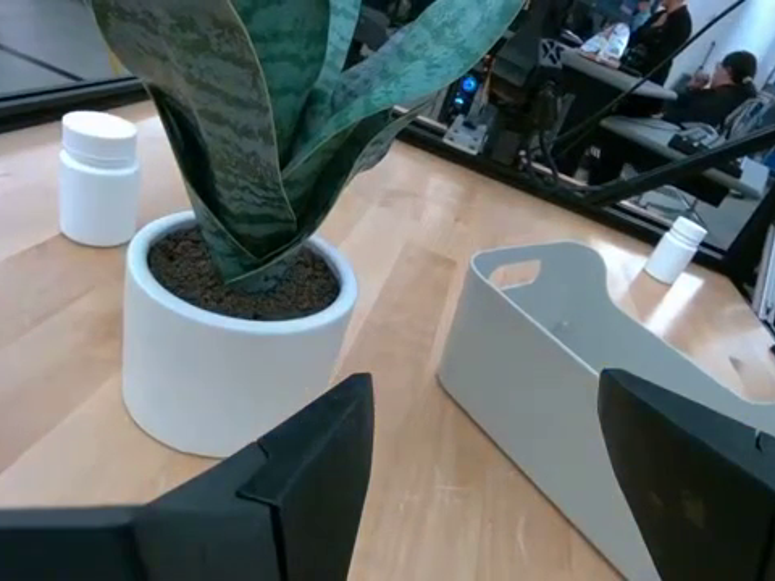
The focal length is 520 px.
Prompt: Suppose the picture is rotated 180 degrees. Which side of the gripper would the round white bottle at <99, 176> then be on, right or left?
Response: right

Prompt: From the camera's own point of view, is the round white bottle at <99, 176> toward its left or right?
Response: left

